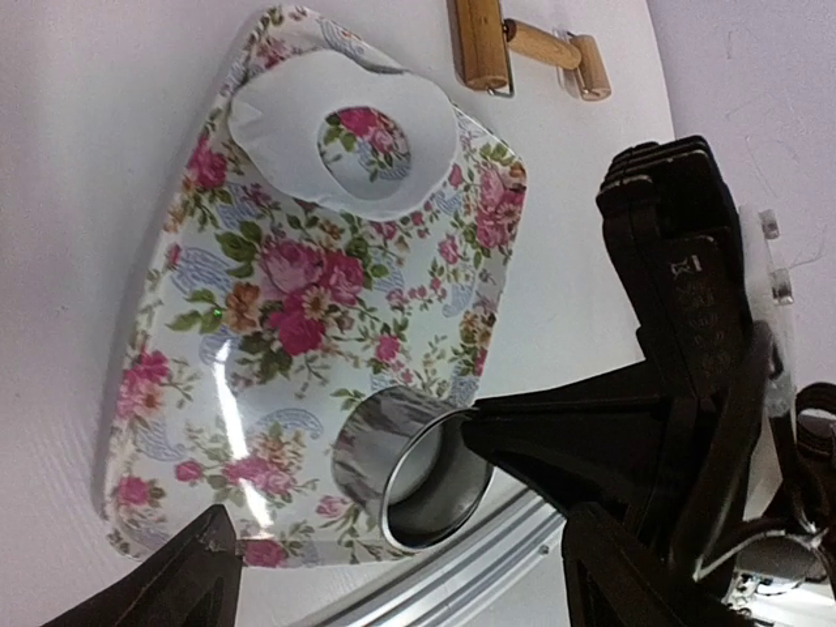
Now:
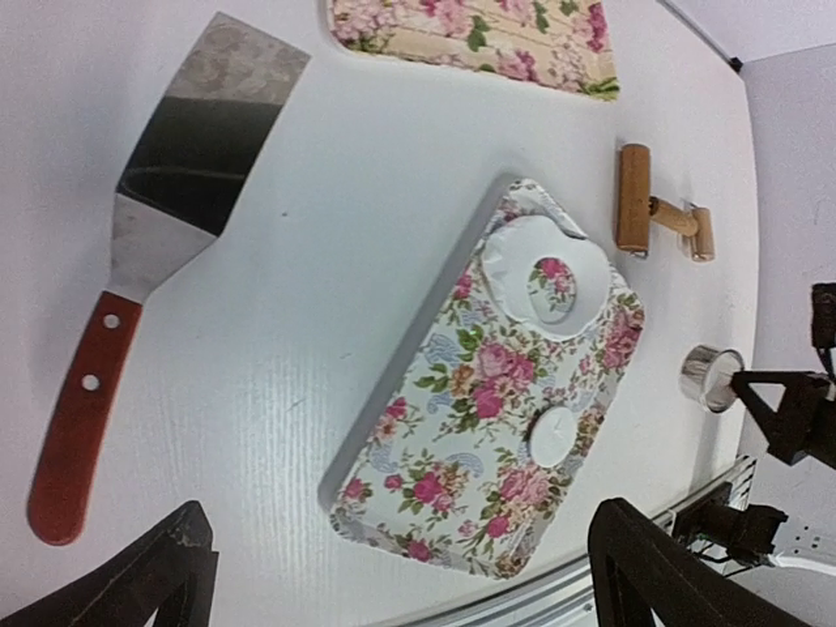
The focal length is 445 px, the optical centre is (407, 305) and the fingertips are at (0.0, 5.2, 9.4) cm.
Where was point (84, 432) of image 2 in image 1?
out of view
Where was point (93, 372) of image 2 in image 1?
out of view
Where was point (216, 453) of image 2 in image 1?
out of view
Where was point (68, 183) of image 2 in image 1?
out of view
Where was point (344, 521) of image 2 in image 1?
[139, 538]
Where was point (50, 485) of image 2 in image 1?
out of view
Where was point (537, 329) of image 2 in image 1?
[350, 209]
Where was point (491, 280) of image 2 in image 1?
[250, 150]
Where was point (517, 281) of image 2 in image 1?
[299, 146]
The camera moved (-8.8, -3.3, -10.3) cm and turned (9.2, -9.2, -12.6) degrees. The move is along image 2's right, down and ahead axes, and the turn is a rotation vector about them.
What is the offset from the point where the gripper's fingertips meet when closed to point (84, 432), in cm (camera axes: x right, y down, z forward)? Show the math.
Same point in image 1: out of view, so can't triangulate
Depth by eye ≈ 14.5 cm
Right of the camera ≈ -13.3 cm
Down from the camera ≈ 5.2 cm
From the fingertips = (right, down, depth) - fingertips = (-13.3, 5.2, 14.5) - (0.0, 5.2, 9.4) = (-13.3, 0.0, 5.1) cm
Is that point where the fingertips would close? no
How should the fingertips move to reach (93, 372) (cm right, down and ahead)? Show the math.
Same point in image 1: out of view, so can't triangulate
Depth by eye ≈ 15.7 cm
Right of the camera ≈ -13.5 cm
Down from the camera ≈ 2.9 cm
From the fingertips = (right, down, depth) - fingertips = (-13.5, 2.9, 15.7) - (0.0, 5.2, 9.4) = (-13.5, -2.3, 6.3) cm
Is that point where the fingertips would close? no
